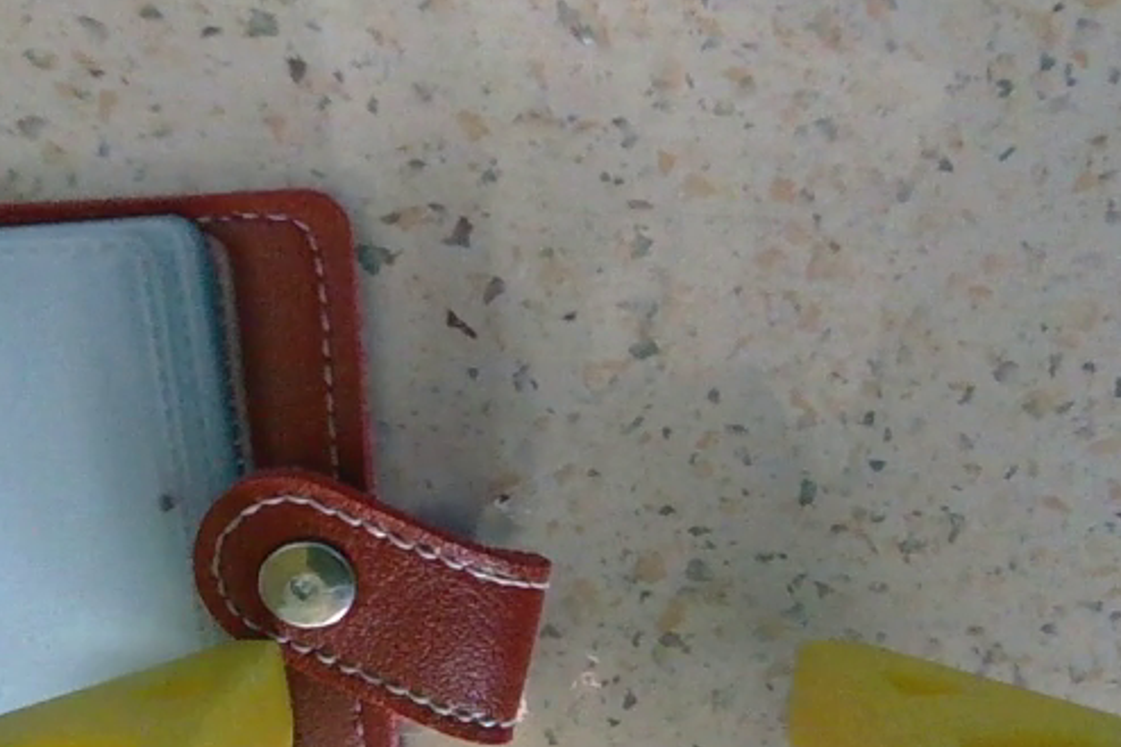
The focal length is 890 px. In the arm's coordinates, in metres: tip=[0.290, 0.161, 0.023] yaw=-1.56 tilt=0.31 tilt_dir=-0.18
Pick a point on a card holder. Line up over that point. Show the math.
Card holder: pixel (427, 650)
Going straight down, the gripper lands at: (537, 676)
Gap right in the picture ≈ -0.012 m
Gap up in the picture ≈ 0.004 m
Picture right, in the arm's axes = (cos(yaw), sin(yaw)) = (cos(-1.56), sin(-1.56)) = (0.011, -1.000)
Picture up, in the arm's axes = (-sin(yaw), cos(yaw)) = (1.000, 0.011)
Move = gap right * picture right + gap up * picture up = -0.012 * (0.011, -1.000) + 0.004 * (1.000, 0.011) = (0.004, 0.012) m
Target = tip + move = (0.290, 0.161) + (0.004, 0.012) = (0.294, 0.173) m
Distance to move = sqrt(0.004^2 + 0.012^2) = 0.013 m
Lined up before the move (within 0.02 m)? 0.013 < 0.02, so yes
